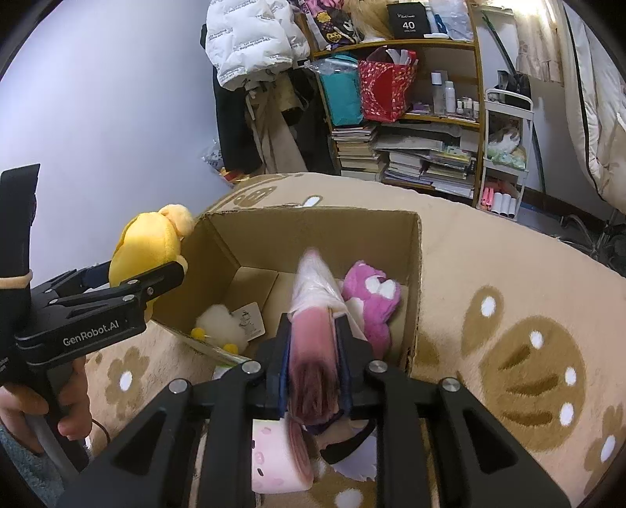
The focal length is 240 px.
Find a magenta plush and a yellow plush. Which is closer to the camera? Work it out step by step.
Magenta plush: pixel (372, 301), depth ≈ 20.7 cm
Yellow plush: pixel (145, 250), depth ≈ 14.9 cm
Comparison: 14.9 < 20.7
Closer to the camera: yellow plush
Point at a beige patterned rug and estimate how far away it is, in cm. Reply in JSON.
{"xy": [509, 274], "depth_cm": 24.0}
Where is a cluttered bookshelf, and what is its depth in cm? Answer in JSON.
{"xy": [403, 117], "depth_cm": 78.9}
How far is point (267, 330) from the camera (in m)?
0.270
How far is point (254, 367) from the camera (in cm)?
7.7
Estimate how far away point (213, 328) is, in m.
0.226
